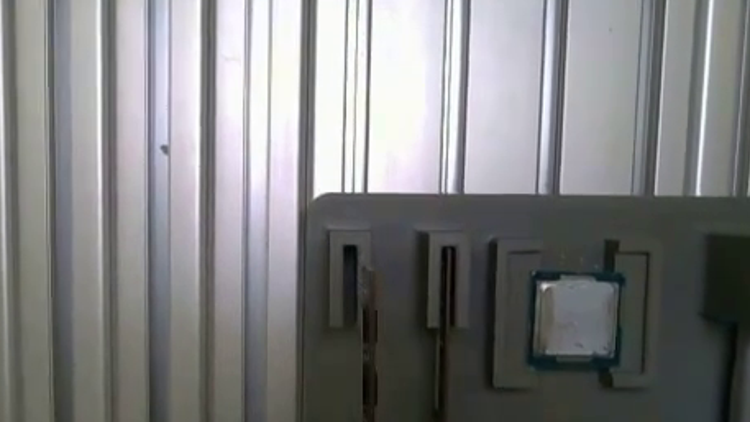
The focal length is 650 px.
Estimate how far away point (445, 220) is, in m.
0.254
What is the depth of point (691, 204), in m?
0.255
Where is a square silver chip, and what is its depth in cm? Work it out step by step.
Position in the image: (576, 307)
Opposite edges: (574, 359), (577, 274)
Apparent span = √((577 − 574)² + (359 − 274)²) = 85 px
Real span ≈ 3.3 cm
Distance = focal length × real span / apparent span = 650 × 3.3 / 85 = 25.2 cm
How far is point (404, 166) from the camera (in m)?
0.261
